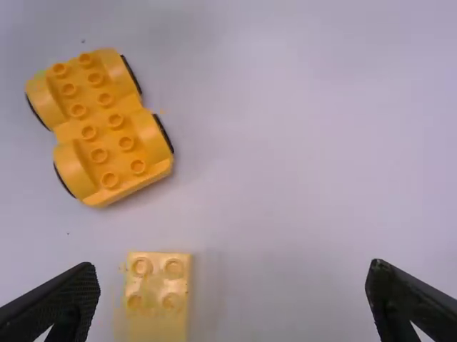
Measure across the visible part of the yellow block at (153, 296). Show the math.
Real size ≈ 3.1 cm
Opposite edges: (123, 295), (189, 299)
Apparent size = √((189 - 123)² + (299 - 295)²) = 66 px
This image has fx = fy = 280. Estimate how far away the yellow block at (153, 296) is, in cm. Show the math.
Depth = focal length · real size / apparent size = 280 · 3.1 / 66 = 13.2 cm
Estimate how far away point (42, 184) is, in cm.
16.9
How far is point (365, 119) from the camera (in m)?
0.196
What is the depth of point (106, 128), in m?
0.159
